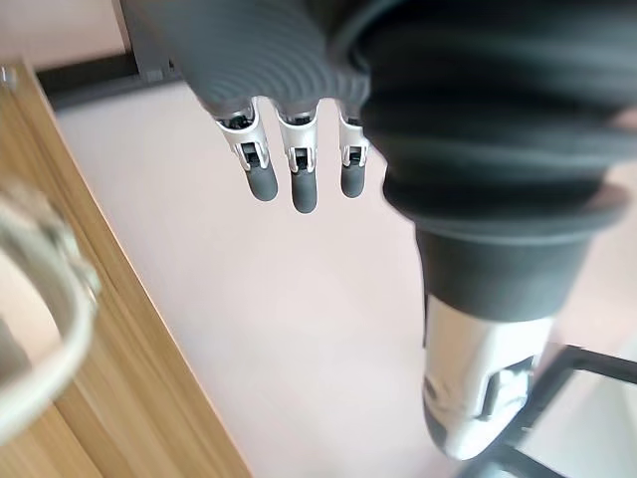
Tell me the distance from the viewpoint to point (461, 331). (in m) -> 0.063
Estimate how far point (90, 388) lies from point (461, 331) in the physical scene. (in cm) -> 21.0
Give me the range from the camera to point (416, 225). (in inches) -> 2.3
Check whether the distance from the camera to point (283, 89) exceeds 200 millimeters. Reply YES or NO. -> NO.
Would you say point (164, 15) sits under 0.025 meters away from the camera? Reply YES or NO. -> NO.
